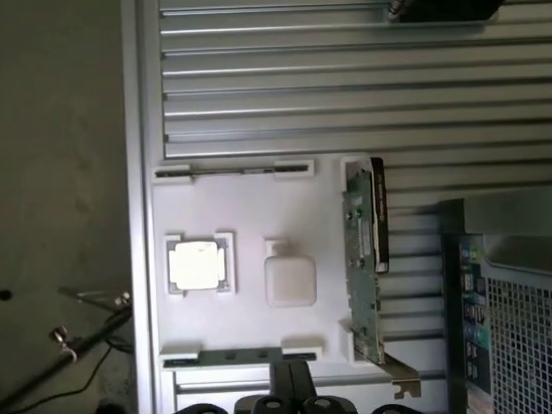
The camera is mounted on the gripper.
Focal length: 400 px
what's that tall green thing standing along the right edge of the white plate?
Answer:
a computer expansion card
camera distance: the point at (46, 209) less than the point @ (241, 356)? Answer yes or no.
Answer:
no
Estimate the camera's range to the point at (61, 321). Tell me briefly.
Answer:
118.2 centimetres or so.
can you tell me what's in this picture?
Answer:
it's a top-down view of a white fixture holding computer parts on a slotted metal table, with part of an open computer case on the right and the gripper at the bottom.
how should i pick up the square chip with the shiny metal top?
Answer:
gently, by its edges
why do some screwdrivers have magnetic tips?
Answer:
so steel screws stay on the tip while you're putting them in or taking them out.
Estimate the distance from the camera to the point @ (241, 220). Tell me briefly.
Answer:
Approximately 36.8 centimetres.
